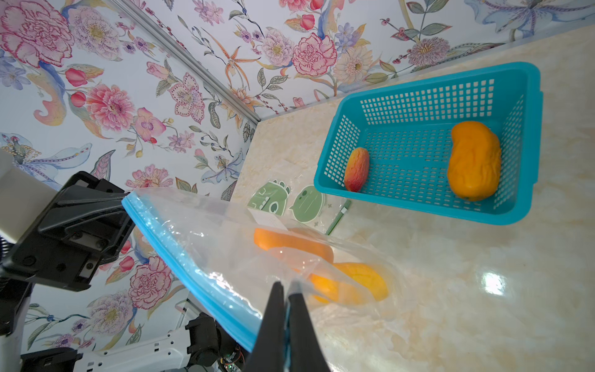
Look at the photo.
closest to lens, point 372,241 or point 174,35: Point 372,241.
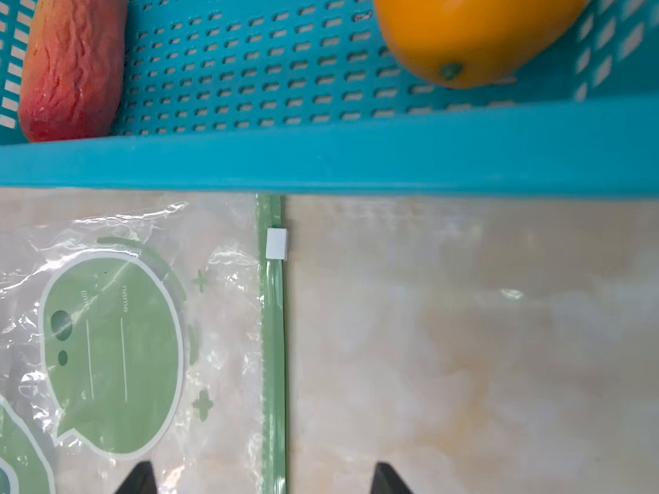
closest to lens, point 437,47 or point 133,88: Point 437,47.
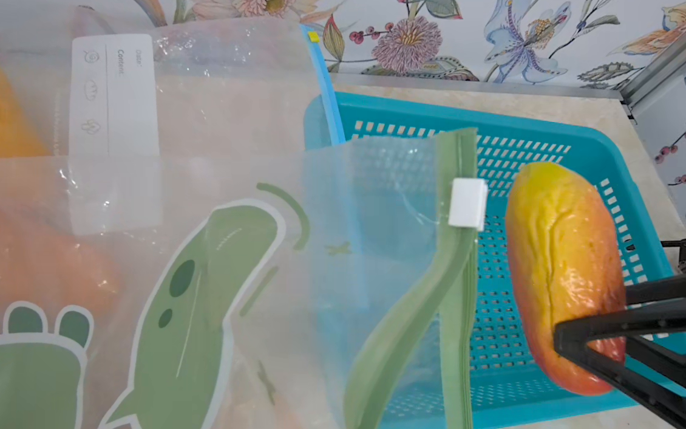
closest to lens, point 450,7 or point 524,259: Point 524,259.
